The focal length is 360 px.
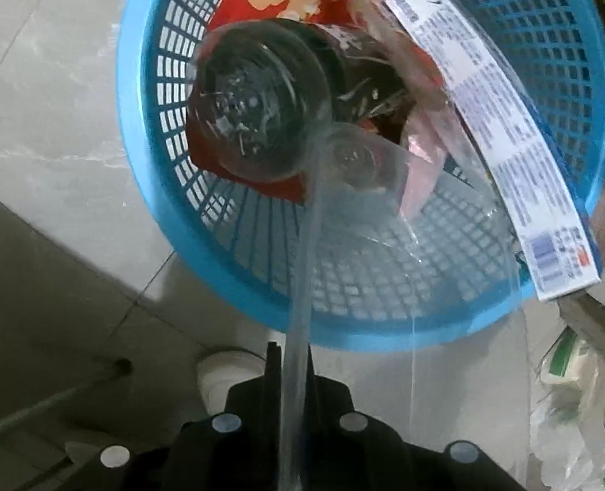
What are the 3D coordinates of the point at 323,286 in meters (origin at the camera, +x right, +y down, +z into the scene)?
(0.010, 0.019, 0.166)

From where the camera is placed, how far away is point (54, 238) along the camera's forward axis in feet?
1.07

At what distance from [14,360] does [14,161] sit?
1.031 ft

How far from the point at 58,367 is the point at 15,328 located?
0.289 ft

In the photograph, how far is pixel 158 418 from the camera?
47.4cm

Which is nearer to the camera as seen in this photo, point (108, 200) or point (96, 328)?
point (108, 200)

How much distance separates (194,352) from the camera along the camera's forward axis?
425 mm

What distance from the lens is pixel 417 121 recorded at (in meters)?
0.16

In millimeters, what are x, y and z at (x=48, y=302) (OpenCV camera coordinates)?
(-319, 67, 358)

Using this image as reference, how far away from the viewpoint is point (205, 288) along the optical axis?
38.7 centimetres

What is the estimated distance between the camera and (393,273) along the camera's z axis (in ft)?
0.59

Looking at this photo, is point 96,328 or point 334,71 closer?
point 334,71

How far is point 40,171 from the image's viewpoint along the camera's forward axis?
11.54 inches

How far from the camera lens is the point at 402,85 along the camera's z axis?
15.5cm

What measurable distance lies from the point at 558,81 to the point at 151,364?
0.51m

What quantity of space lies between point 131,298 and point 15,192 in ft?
0.62

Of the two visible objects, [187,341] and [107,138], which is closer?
[107,138]
